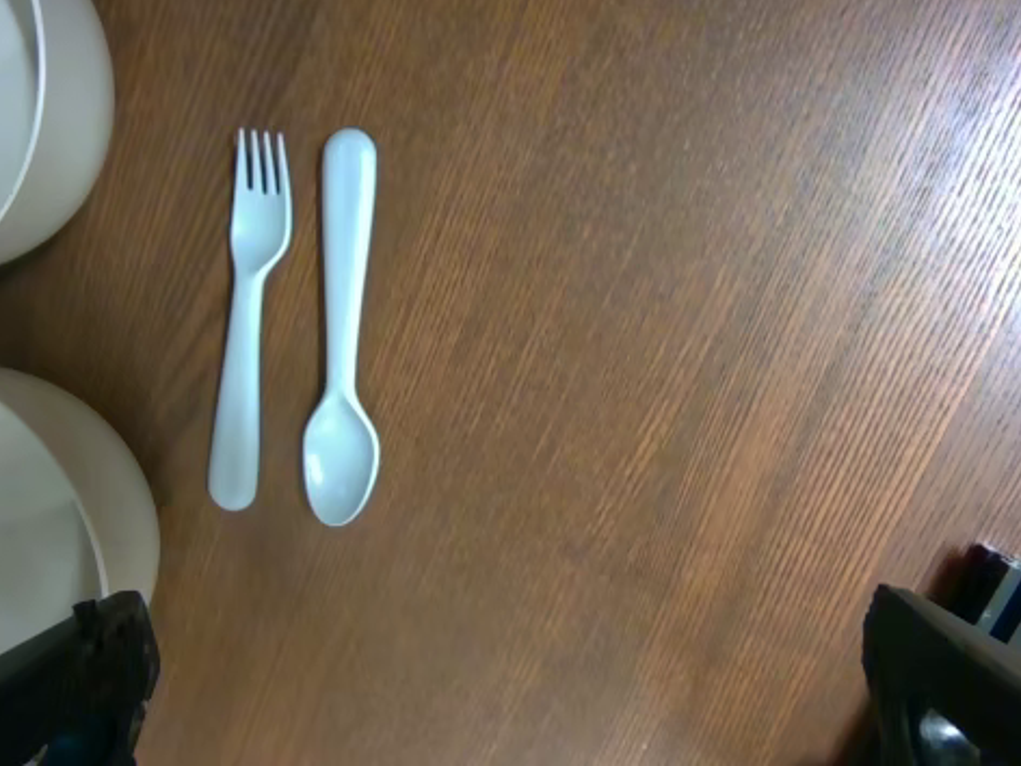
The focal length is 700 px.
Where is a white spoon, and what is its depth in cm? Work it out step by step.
Pixel: (340, 438)
Endpoints: (341, 130), (341, 524)
Apparent size = 524 - 130 = 394 px
Real size ~ 16.2 cm
Distance = focal length * real size / apparent size = 700 * 16.2 / 394 = 28.8 cm
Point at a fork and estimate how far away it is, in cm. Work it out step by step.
Pixel: (260, 232)
Endpoints: (236, 510), (269, 133)
Apparent size = sqrt((269 - 236)**2 + (510 - 133)**2) = 378 px
Real size ~ 16.0 cm
Distance = focal length * real size / apparent size = 700 * 16.0 / 378 = 29.6 cm
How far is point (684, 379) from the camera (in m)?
0.281
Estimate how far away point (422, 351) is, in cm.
29.3
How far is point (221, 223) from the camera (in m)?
0.296
